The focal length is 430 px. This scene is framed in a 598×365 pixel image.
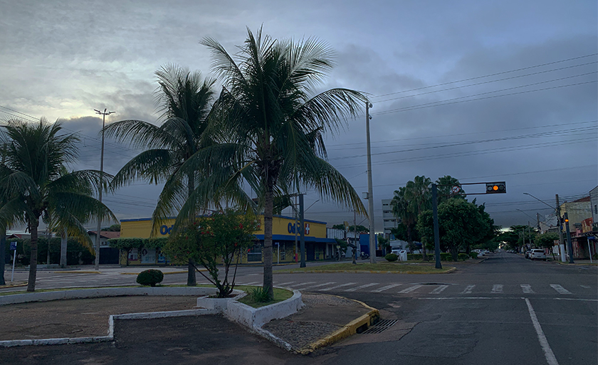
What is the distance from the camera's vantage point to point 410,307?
13.1 metres

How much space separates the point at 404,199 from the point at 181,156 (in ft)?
145

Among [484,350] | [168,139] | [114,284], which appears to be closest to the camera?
[484,350]

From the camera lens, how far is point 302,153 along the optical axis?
11.0 meters

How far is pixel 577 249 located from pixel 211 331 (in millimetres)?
72094

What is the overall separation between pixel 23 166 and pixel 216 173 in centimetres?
766

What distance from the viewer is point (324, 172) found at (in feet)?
38.7

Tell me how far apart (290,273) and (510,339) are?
76.4ft

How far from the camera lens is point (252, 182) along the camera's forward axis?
11930mm

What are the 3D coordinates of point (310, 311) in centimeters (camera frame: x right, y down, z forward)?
(30, 345, 1141)

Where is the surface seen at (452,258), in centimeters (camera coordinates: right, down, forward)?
(1846, 917, 5119)

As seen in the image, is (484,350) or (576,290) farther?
(576,290)

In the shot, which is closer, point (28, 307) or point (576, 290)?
point (28, 307)

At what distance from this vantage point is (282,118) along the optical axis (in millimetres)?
11367

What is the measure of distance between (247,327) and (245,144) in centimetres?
504

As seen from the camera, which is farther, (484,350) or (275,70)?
(275,70)

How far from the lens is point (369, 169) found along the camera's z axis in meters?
34.7

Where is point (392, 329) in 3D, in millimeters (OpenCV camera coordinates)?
(2120, 3321, 9633)

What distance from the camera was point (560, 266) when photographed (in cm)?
3775

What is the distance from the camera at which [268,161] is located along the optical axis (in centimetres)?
1157

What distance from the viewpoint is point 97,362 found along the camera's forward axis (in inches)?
263

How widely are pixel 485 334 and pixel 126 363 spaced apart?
21.5 feet

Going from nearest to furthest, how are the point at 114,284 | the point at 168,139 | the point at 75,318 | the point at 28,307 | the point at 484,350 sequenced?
the point at 484,350 < the point at 75,318 < the point at 28,307 < the point at 168,139 < the point at 114,284
